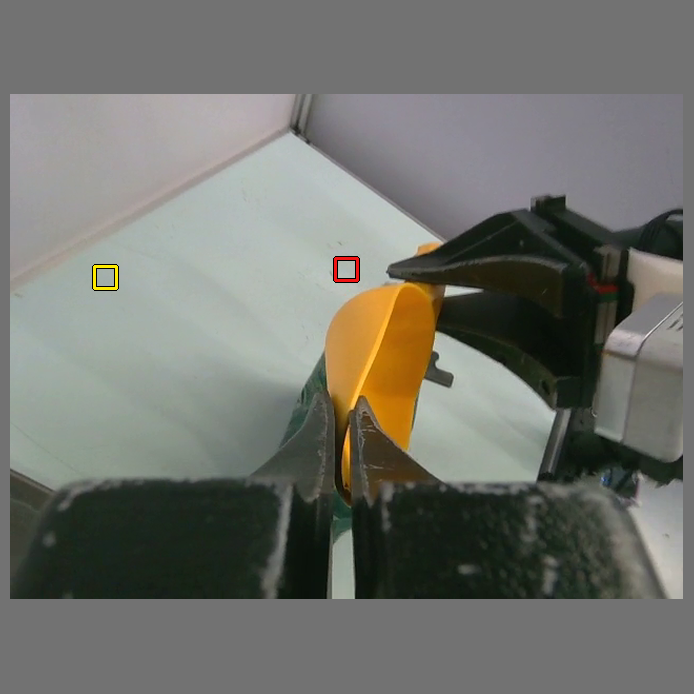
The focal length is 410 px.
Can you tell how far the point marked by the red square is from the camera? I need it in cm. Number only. 68.4
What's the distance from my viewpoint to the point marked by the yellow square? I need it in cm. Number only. 53.7
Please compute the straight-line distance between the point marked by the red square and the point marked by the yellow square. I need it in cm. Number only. 35.1
